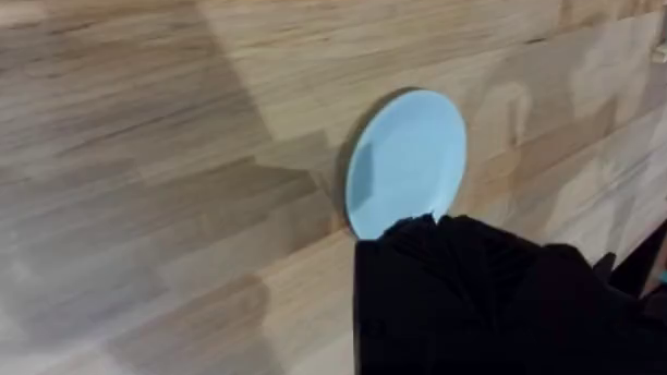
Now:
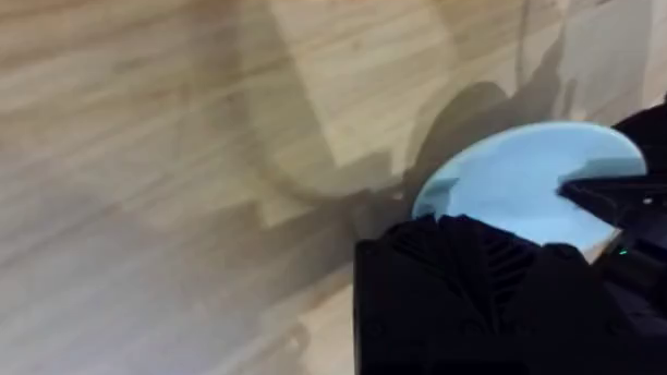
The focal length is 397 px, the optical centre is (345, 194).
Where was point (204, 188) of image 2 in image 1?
[215, 120]
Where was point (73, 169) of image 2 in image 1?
[137, 86]
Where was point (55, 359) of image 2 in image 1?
[100, 225]
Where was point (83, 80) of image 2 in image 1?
[152, 30]
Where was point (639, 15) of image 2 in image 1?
[569, 58]
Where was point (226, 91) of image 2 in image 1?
[235, 54]
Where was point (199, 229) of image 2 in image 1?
[209, 151]
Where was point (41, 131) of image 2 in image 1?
[124, 57]
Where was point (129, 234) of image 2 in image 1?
[162, 142]
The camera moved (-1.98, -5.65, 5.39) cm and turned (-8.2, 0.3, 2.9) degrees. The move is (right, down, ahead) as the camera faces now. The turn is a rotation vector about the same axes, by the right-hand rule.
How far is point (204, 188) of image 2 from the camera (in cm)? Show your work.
Same point in image 1: (215, 120)
Lens distortion: small
With the camera's turn undone = (215, 120) rotated by (8.2, -0.3, -2.9) degrees = (203, 66)
Parallax in y = 66 − 188 = -122 px
Pixels from centre = 66 − 194 = -128 px
Depth = (focal length × move down − pixels from centre × move ahead) ÷ parallax = (397 × (-5.65) − (-128) × 5.39) ÷ (-122) = (-2243.05 − (-689.92)) ÷ (-122) = -1553.13 ÷ (-122) = 12.7 cm
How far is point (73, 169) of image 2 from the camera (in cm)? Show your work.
Same point in image 1: (137, 86)
Lens distortion: small
With the camera's turn undone = (137, 86) rotated by (8.2, -0.3, -2.9) degrees = (117, 33)
Parallax in y = 33 − 169 = -136 px
Pixels from centre = 33 − 194 = -161 px
Depth = (focal length × move down − pixels from centre × move ahead) ÷ parallax = (397 × (-5.65) − (-161) × 5.39) ÷ (-136) = (-2243.05 − (-867.79)) ÷ (-136) = -1375.26 ÷ (-136) = 10.1 cm
